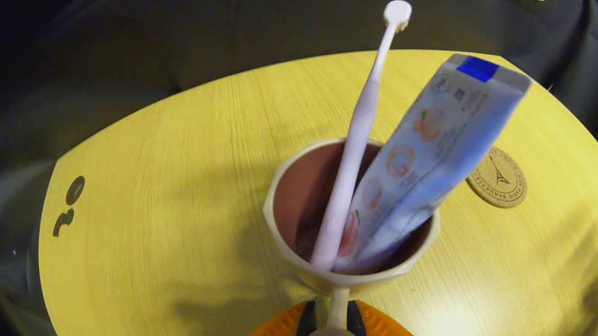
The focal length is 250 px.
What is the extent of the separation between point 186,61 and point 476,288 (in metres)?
0.445

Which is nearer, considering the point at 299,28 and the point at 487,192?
the point at 487,192

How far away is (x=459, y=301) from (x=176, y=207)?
271mm

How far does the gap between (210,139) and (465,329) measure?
33.1cm

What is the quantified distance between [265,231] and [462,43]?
56.4 centimetres

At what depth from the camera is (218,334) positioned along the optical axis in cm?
13.6

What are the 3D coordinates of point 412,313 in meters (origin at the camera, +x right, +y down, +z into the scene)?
(0.082, 0.122, 0.134)

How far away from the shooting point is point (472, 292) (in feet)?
0.439

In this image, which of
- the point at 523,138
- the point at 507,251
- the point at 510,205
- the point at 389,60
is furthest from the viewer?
the point at 389,60

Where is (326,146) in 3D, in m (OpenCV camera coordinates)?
(0.014, -0.012, 0.122)

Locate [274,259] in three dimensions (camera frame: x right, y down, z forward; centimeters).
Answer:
(-2.1, 8.0, 17.4)

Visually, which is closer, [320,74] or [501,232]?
[501,232]

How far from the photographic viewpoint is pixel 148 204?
0.217 meters

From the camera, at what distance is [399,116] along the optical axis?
0.264 metres

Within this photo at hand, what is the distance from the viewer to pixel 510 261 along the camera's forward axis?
142 mm

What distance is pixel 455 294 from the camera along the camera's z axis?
136 mm

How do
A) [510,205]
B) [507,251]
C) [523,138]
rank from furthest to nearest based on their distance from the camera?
1. [523,138]
2. [510,205]
3. [507,251]

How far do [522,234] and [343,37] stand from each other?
1.282 ft

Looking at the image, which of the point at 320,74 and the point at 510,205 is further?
the point at 320,74

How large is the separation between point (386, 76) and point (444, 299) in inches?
13.15

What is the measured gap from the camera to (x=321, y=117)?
269 millimetres

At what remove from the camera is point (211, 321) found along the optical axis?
0.472 ft

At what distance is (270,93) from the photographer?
1.010 ft
